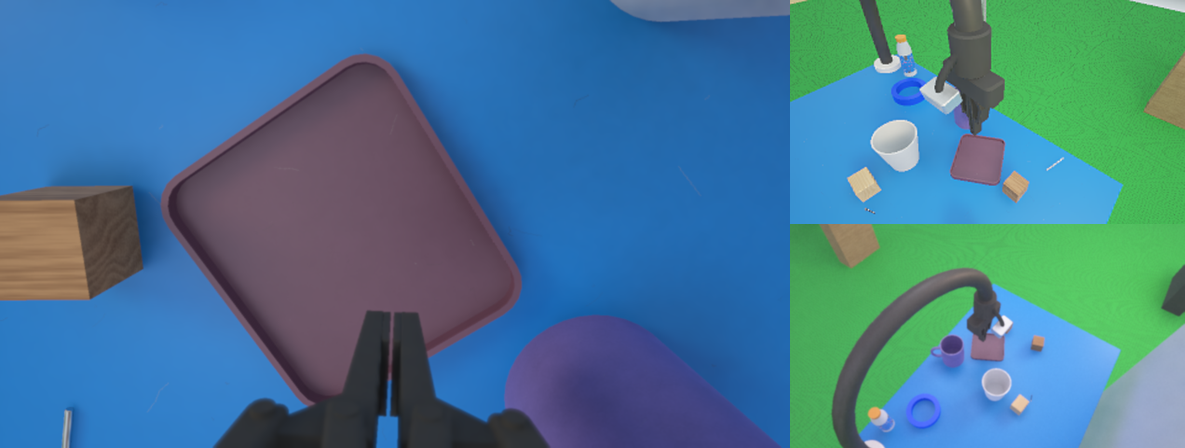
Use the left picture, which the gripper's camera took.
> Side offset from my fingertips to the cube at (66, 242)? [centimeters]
The lateral offset of the cube at (66, 242) from the gripper fingertips is 11.8 centimeters left.
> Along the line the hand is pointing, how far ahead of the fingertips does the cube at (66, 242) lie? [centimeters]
In the gripper's forward direction, the gap from the tips to the cube at (66, 242) measures 3.5 centimeters.
